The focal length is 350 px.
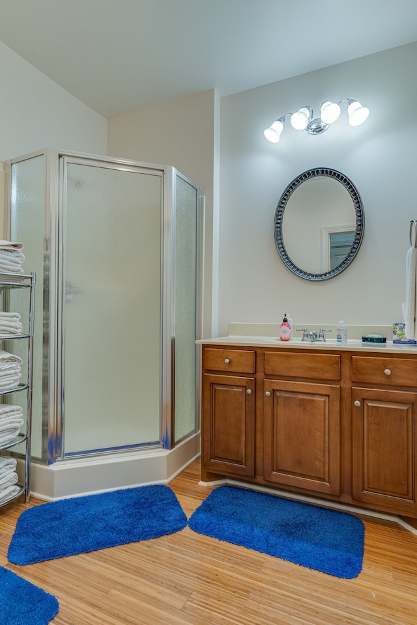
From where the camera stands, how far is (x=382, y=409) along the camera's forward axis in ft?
5.59

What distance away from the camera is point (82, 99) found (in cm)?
280

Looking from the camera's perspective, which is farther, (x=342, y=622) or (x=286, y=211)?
(x=286, y=211)

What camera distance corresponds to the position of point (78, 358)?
208cm

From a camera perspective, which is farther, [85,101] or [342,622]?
[85,101]

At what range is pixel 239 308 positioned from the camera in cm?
266

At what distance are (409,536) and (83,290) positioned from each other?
6.89ft

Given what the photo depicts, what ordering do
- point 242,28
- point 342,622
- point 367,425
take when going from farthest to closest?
point 242,28
point 367,425
point 342,622

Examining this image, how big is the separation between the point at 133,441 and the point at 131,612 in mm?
1033

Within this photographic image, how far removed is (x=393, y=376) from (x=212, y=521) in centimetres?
112

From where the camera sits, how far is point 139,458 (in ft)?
6.94

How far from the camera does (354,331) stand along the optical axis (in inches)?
88.7

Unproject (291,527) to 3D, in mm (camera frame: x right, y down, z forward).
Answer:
(396, 1026, 1681)

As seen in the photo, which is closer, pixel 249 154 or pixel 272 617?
pixel 272 617

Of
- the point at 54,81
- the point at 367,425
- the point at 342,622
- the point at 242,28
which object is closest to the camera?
the point at 342,622

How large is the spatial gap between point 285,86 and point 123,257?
1.70 m

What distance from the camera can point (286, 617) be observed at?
46.4 inches

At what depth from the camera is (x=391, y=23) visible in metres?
2.03

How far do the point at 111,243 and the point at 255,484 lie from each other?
1.69 meters

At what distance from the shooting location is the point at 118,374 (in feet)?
7.23

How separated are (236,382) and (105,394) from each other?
81 centimetres

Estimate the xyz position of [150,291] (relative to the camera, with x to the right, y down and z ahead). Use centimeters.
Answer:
(-37, -14, 226)

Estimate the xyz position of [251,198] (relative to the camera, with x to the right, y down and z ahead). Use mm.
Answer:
(320, -856, 2643)
